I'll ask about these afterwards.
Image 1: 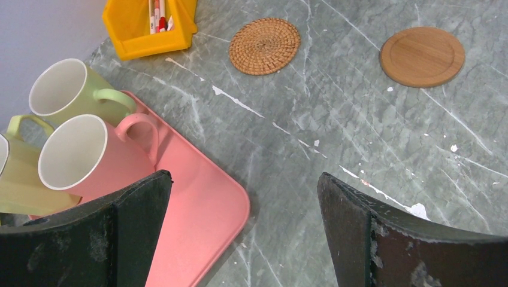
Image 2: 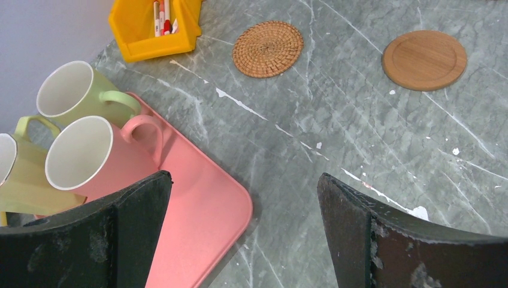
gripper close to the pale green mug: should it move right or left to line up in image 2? Left
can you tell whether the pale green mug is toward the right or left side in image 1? Left
